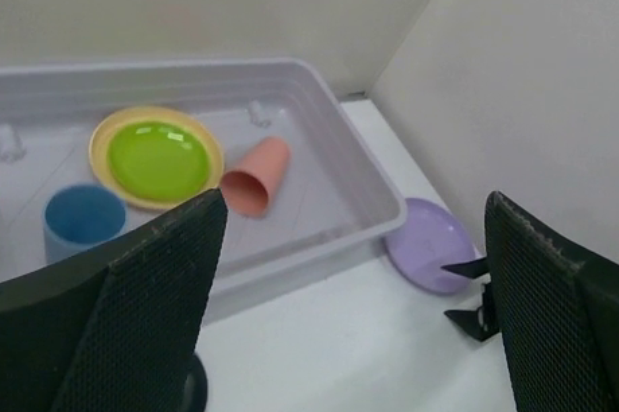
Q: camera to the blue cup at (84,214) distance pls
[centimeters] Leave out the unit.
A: 63.1
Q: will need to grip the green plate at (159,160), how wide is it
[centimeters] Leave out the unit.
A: 15.0
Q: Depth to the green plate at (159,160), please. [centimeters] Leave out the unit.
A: 83.5
